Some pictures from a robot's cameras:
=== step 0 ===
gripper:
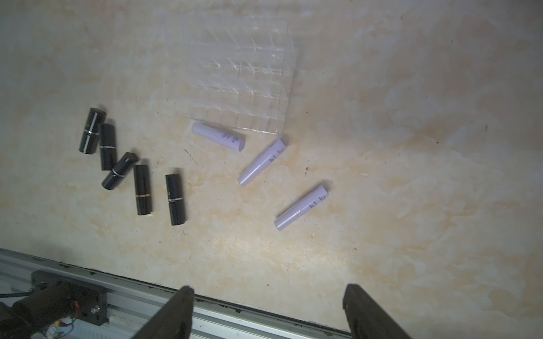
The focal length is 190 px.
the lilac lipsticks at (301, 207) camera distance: 25.1 centimetres
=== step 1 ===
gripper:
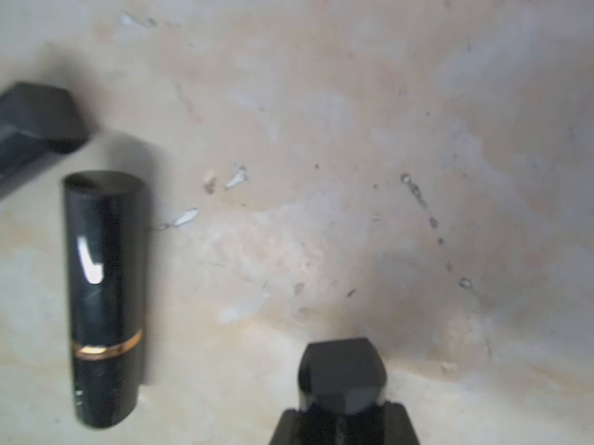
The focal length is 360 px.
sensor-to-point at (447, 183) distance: 8.7 centimetres
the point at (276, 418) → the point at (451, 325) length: 6.9 centimetres
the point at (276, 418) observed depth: 12.9 centimetres
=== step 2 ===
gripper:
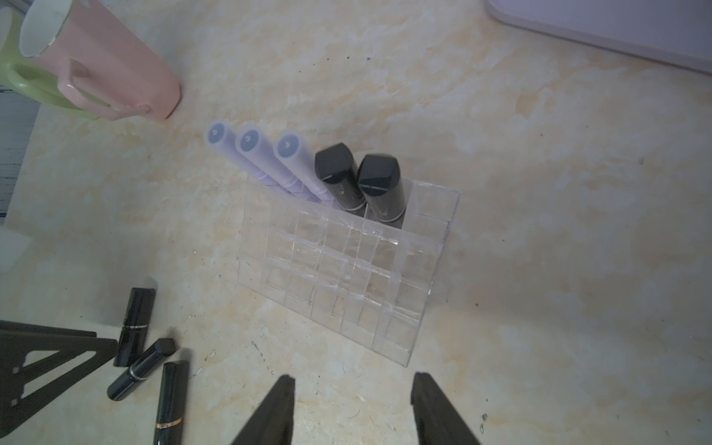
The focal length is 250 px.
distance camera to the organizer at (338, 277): 21.3 centimetres
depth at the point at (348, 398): 19.6 centimetres
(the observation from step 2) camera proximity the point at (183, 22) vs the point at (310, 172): the point at (310, 172)
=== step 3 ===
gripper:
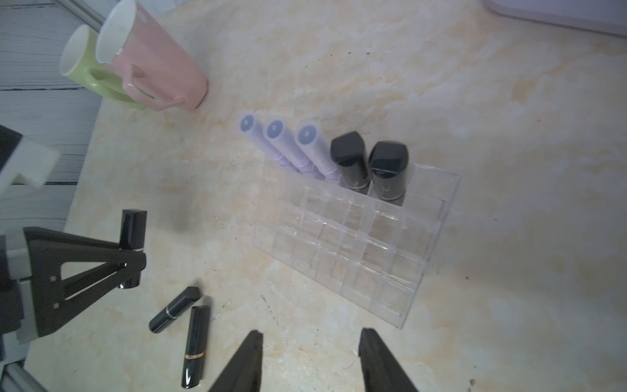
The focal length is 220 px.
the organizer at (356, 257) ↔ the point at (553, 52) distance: 21.9 centimetres
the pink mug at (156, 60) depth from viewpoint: 26.8 centimetres
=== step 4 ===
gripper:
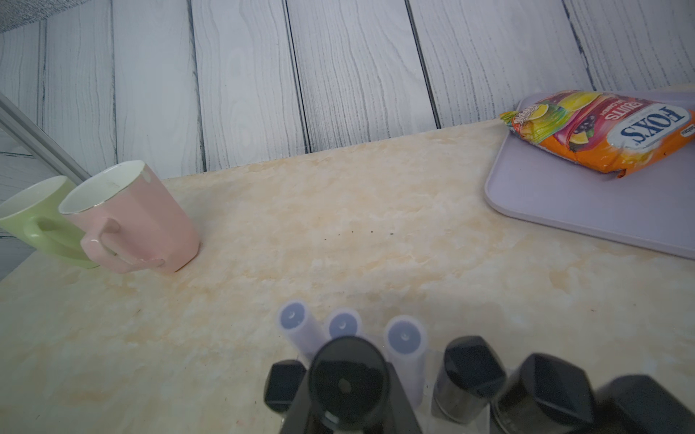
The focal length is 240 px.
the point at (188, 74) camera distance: 38.7 centimetres
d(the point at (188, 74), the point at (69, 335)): 36.4 centimetres
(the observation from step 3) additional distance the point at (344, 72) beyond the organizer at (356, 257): 4.2 centimetres
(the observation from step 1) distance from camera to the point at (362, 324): 10.7 centimetres
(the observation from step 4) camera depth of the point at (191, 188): 42.7 centimetres
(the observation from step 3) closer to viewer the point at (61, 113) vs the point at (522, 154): the point at (522, 154)
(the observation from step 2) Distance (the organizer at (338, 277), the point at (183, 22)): 40.2 centimetres
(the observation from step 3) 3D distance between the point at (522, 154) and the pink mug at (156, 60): 38.7 centimetres
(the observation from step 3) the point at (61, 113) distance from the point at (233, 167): 47.2 centimetres
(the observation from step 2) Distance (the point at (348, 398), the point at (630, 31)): 31.7 centimetres
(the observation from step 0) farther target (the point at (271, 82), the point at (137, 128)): the point at (137, 128)
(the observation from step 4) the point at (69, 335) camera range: 26.6 centimetres
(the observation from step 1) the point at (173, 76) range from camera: 9.8 centimetres
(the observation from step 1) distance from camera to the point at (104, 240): 10.2 centimetres
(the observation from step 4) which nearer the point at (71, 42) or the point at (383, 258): the point at (383, 258)
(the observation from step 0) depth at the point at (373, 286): 24.9 centimetres
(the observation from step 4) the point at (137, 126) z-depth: 43.5 centimetres
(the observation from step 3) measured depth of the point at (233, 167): 29.1 centimetres
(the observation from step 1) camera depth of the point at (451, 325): 9.9 centimetres
